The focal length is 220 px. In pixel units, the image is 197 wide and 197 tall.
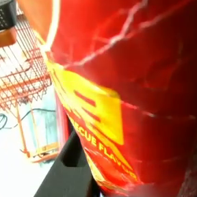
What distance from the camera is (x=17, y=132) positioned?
1.413 metres

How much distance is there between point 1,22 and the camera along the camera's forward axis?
666 mm

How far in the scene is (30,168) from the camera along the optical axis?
3.990 feet

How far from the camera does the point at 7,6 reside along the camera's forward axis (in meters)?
0.640

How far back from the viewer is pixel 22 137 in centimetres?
134.7

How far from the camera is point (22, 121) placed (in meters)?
1.445
